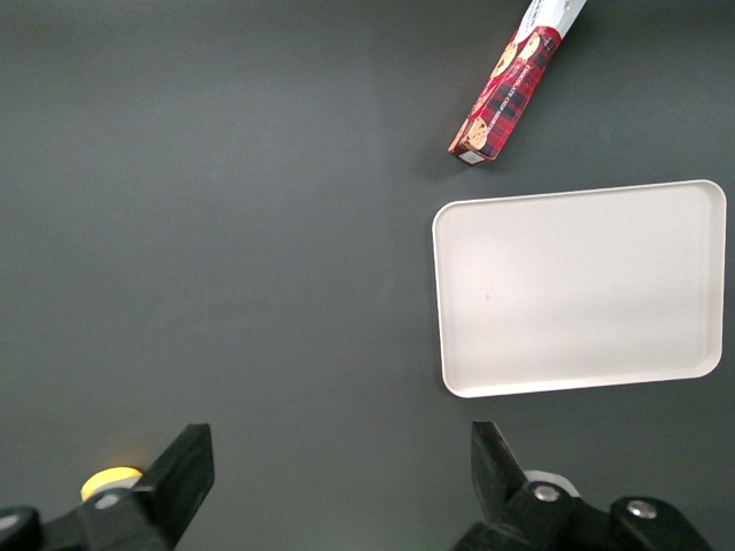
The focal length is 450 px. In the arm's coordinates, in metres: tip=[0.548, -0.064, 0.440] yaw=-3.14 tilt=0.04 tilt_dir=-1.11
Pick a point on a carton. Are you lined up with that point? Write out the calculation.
Carton: pixel (515, 90)
Spot straight below the gripper: (365, 278)
Error right in the picture ≈ 0.163 m
Error up in the picture ≈ 0.212 m
Picture right, in the arm's axes = (cos(yaw), sin(yaw)) = (cos(-3.14), sin(-3.14)) = (-1.000, -0.002)
Picture up, in the arm's axes = (-sin(yaw), cos(yaw)) = (0.002, -1.000)
Move = error right × picture right + error up × picture up = 0.163 × (-1.000, -0.002) + 0.212 × (0.002, -1.000) = (-0.163, -0.212) m
Target = tip + move = (0.548, -0.064) + (-0.163, -0.212) = (0.385, -0.276) m
Distance to move = √((-0.163)² + (-0.212)²) = 0.267 m
Lined up (within 0.02 m)? 0.267 ≥ 0.02, so no
